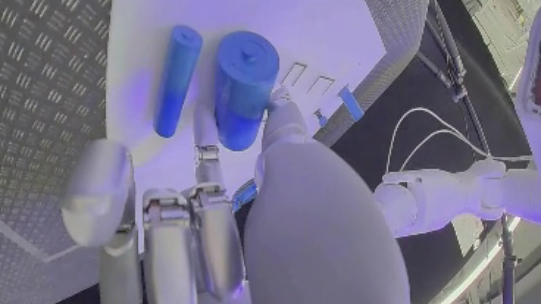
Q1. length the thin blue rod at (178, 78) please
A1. 5.3 centimetres

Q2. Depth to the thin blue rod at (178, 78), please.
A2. 8.5 centimetres

